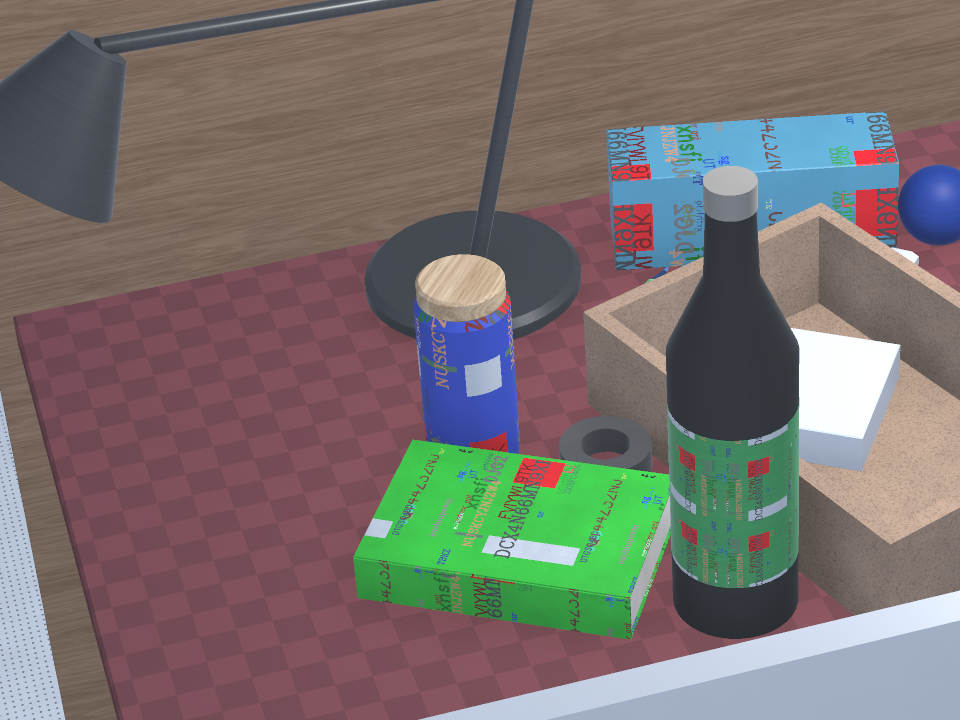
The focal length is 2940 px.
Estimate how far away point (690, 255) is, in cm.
206.4
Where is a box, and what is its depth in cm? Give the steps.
Pixel: (782, 163)
Endpoints: (610, 199), (898, 181)
Size in pixels = √((898 - 610)² + (199 - 181)²) = 289 px
True size ≈ 20.0 cm
Depth = focal length × true size / size in pixels = 2940 × 20.0 / 289 = 203.5 cm
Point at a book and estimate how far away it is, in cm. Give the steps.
Pixel: (517, 539)
Endpoints: (374, 515), (660, 558)
Size in pixels = √((660 - 374)² + (558 - 515)²) = 289 px
True size ≈ 17.9 cm
Depth = focal length × true size / size in pixels = 2940 × 17.9 / 289 = 182.1 cm
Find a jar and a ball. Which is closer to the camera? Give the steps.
Jar: pixel (466, 354), depth ≈ 182.7 cm
Ball: pixel (932, 205), depth ≈ 203.5 cm
Comparison: 182.7 < 203.5
Answer: jar
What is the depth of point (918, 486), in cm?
185.4
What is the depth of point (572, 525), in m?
1.797
